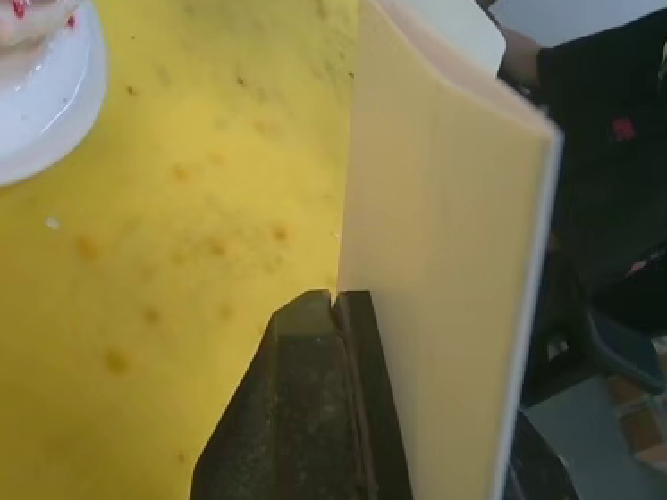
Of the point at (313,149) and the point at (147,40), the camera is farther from the point at (313,149).
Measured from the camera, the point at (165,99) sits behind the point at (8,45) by 7 cm.
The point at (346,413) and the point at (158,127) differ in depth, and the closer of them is the point at (346,413).
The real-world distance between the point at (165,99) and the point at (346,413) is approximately 15 cm.
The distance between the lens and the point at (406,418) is 6 cm.
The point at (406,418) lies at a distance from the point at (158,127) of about 14 cm.
